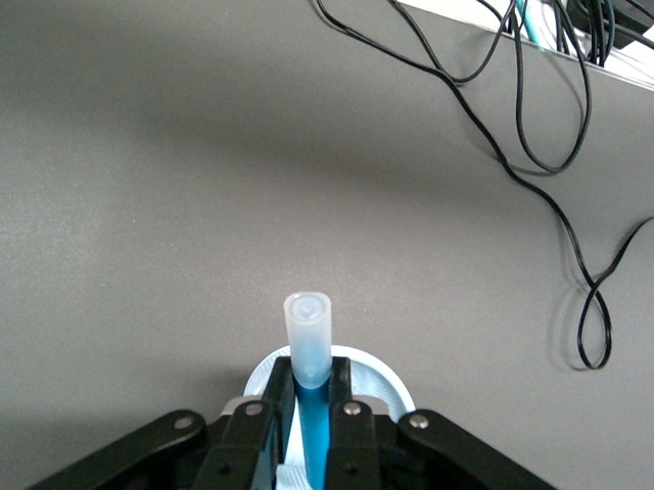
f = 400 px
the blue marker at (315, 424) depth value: 15.9 centimetres
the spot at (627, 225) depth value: 38.9 centimetres
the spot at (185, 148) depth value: 29.4 centimetres
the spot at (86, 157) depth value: 27.4 centimetres
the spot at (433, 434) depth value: 10.4 centimetres
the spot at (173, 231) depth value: 27.8 centimetres
